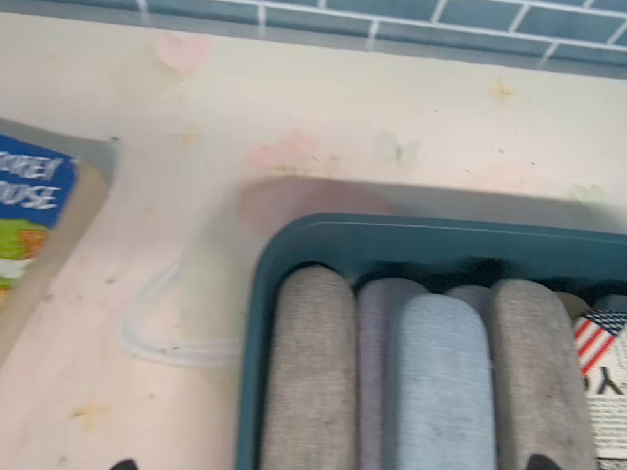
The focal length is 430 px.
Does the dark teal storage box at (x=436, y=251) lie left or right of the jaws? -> right
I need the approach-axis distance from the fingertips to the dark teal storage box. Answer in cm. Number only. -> 21.5
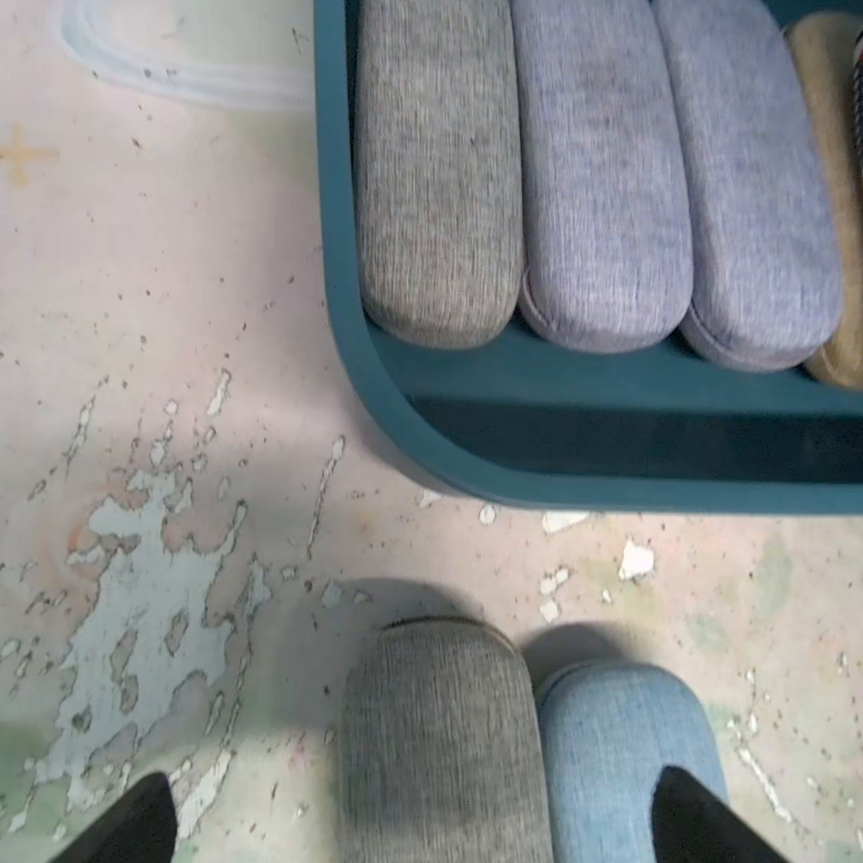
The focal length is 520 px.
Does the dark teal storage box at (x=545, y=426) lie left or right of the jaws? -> right
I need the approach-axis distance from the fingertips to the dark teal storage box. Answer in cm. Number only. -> 12.4
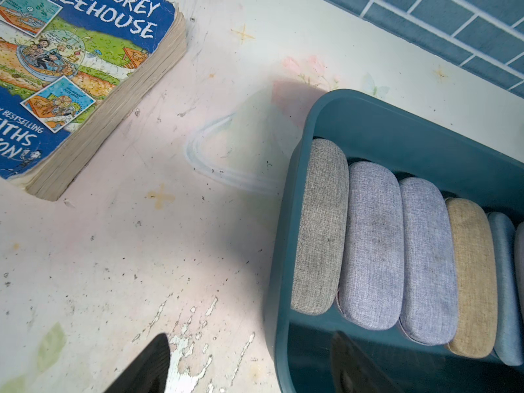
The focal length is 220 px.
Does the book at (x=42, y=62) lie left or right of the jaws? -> left
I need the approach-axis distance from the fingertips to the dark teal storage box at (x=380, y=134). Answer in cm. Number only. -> 17.3
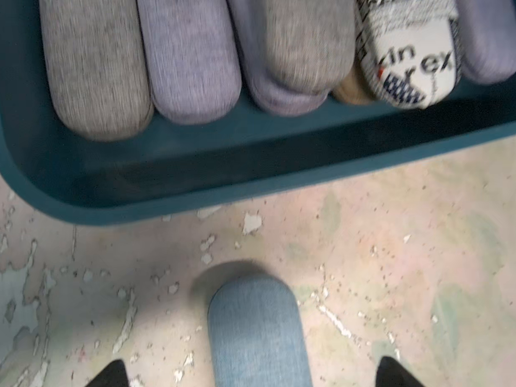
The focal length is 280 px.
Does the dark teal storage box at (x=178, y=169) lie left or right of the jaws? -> left
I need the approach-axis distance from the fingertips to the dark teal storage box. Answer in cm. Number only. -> 13.1
